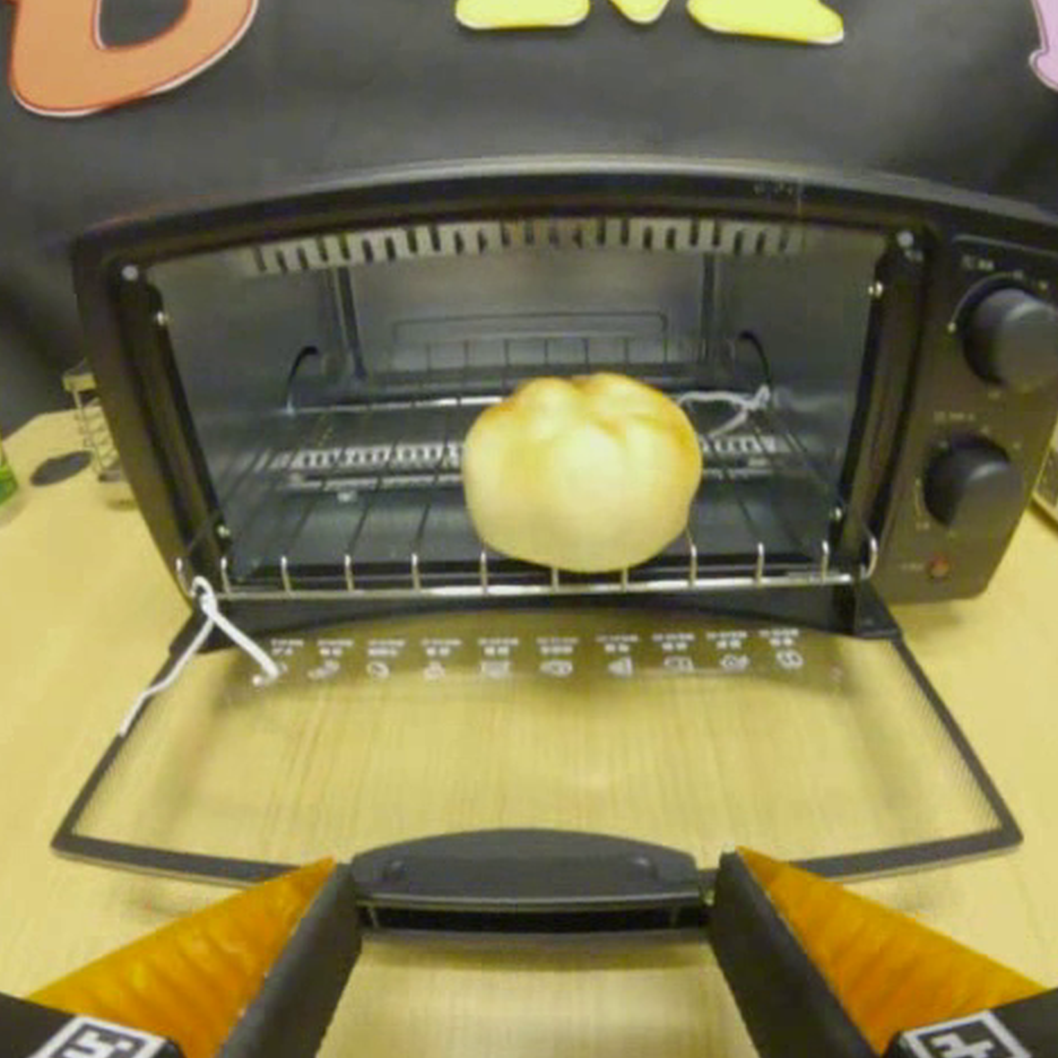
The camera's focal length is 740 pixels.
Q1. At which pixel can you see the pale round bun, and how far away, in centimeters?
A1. (577, 471), 20cm

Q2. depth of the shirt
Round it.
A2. This photo doesn't show any shirt.

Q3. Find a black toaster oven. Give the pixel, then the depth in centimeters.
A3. (830, 209), 17cm

